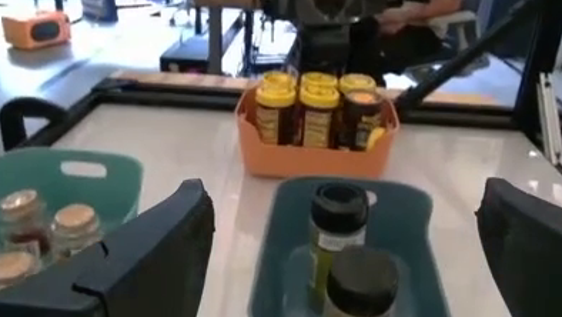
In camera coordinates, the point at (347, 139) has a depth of 587mm.
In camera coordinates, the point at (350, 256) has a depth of 302mm.
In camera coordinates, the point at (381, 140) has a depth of 556mm.
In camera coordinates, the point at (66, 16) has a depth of 4010mm.
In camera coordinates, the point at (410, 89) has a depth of 765mm.
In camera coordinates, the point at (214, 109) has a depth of 788mm.
